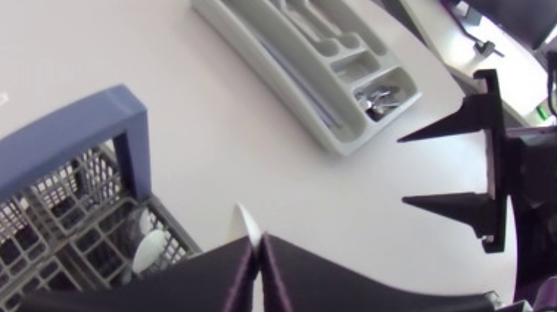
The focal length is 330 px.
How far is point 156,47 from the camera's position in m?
0.41

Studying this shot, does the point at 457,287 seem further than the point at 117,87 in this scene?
Yes

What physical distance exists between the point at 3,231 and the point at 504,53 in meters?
1.67

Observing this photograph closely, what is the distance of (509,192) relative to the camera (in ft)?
0.77

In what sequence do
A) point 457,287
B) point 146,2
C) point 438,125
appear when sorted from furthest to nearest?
1. point 146,2
2. point 457,287
3. point 438,125

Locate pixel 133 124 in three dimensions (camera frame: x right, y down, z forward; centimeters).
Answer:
(-5.4, -1.2, 11.6)

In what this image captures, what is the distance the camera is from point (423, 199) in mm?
285

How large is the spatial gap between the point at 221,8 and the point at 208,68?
8.8 cm

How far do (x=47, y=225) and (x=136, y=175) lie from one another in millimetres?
65

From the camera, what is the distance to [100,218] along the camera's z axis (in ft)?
0.52

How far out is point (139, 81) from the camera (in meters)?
0.37

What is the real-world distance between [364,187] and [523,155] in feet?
0.79

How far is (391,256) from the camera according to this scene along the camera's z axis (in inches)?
15.18

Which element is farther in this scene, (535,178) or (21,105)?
(21,105)

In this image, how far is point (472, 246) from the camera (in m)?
0.46

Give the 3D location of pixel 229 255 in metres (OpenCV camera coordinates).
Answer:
(-0.013, 0.026, 0.083)

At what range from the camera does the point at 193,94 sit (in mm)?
394

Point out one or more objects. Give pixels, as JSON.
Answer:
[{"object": "thin white utensil", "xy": [248, 224]}]
